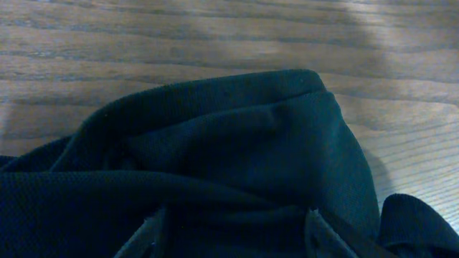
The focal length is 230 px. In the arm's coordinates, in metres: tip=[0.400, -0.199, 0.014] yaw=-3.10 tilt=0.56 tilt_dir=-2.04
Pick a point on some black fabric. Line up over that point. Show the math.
Black fabric: at (232, 149)
Where the gripper would land: (225, 208)
Offset right in the image ≈ 0.005 m
Offset up in the image ≈ 0.025 m
Image right, in the arm's axes = (cos(yaw), sin(yaw)) = (cos(-3.10), sin(-3.10)) = (-0.999, -0.042)
Image up, in the arm's axes = (-sin(yaw), cos(yaw)) = (0.042, -0.999)
Move = offset right * image right + offset up * image up = 0.005 * (-0.999, -0.042) + 0.025 * (0.042, -0.999) = (-0.004, -0.025) m
Goal = tip + move = (0.400, -0.199) + (-0.004, -0.025) = (0.396, -0.224) m
Length of the move = sqrt((-0.004)^2 + (-0.025)^2) = 0.025 m
Lined up before the move (within 0.02 m)? 0.025 >= 0.02, so no
